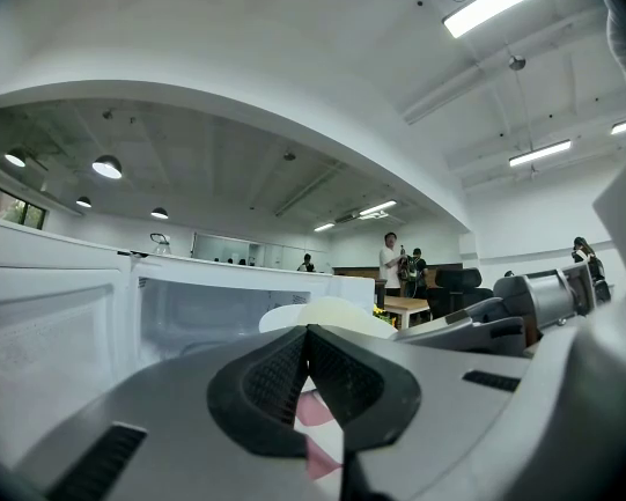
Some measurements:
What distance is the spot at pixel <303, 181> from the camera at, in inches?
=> about 151.1 inches
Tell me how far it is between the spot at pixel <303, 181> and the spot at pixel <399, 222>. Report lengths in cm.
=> about 302.3 centimetres
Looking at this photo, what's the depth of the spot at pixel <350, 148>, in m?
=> about 1.424 metres
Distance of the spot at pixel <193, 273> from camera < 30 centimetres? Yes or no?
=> yes
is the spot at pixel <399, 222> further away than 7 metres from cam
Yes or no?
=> no
